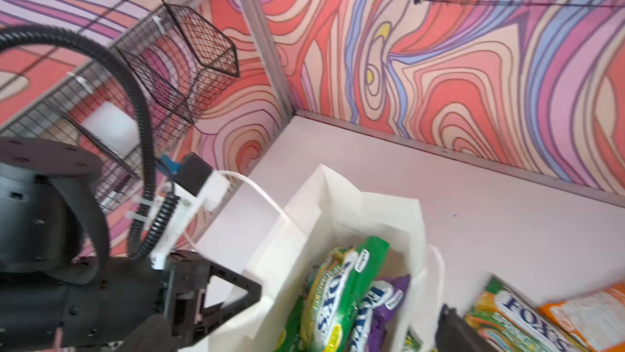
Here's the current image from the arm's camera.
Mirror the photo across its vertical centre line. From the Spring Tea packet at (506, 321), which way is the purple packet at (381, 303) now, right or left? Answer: Right
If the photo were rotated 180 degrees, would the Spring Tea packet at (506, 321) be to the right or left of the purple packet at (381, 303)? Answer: Left
